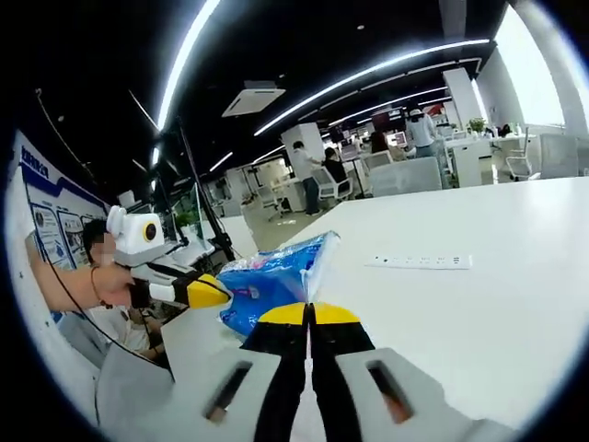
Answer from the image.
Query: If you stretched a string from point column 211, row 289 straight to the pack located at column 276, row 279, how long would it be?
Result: 0.10 m.
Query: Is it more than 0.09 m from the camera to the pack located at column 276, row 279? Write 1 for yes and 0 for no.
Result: 1
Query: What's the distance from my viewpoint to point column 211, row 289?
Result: 0.19 m.
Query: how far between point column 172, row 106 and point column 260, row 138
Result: 3.72 m.
